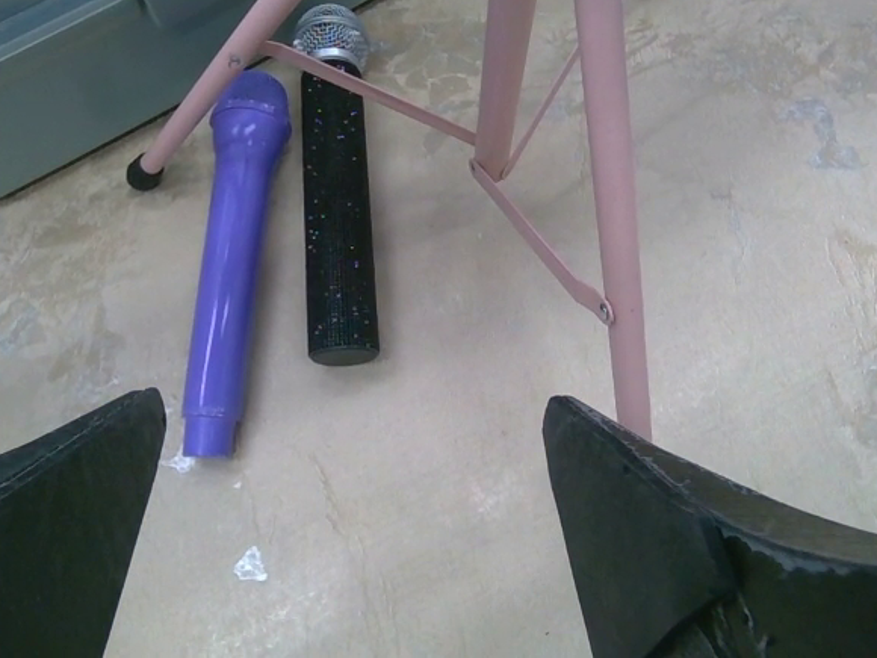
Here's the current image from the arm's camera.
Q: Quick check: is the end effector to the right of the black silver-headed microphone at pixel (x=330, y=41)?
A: yes
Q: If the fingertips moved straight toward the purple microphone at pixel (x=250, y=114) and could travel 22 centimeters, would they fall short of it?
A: yes
